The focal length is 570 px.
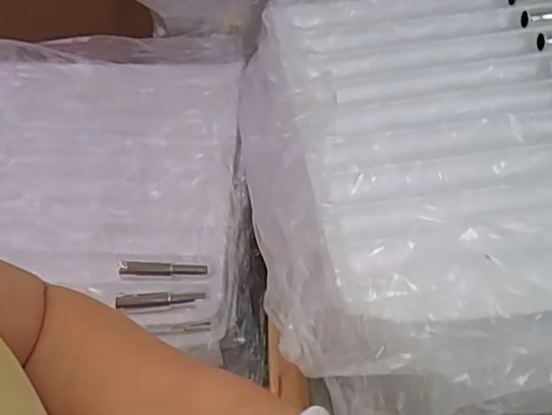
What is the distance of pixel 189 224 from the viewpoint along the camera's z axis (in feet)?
1.762

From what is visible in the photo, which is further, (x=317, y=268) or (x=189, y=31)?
(x=189, y=31)

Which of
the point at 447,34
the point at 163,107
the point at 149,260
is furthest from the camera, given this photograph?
the point at 163,107

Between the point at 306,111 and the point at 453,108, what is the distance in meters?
0.115

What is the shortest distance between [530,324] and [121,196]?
38.9 centimetres

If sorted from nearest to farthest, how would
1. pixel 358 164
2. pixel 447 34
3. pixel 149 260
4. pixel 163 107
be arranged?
pixel 358 164 < pixel 447 34 < pixel 149 260 < pixel 163 107

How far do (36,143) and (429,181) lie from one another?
0.413 meters

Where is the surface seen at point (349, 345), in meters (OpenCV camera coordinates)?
(0.039, 0.072, 0.297)

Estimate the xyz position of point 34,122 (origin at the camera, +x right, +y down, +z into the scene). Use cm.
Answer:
(-26.0, -9.2, 61.3)

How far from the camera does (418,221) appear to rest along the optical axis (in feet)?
1.212

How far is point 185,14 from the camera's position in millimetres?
622

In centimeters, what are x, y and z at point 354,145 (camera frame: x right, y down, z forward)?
(5.7, -4.4, 41.2)

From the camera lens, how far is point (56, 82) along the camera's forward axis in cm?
63.8

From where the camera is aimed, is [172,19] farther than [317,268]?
Yes

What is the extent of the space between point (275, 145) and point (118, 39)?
0.324m

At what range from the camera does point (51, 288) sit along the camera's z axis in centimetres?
37.9

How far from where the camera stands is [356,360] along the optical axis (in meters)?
0.292

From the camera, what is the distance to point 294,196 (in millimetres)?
379

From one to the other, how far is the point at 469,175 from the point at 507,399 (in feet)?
0.486

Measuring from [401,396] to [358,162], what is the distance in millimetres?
157

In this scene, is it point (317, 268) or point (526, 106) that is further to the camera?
point (526, 106)

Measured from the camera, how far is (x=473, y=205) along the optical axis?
0.377m

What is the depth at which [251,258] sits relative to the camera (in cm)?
58.6
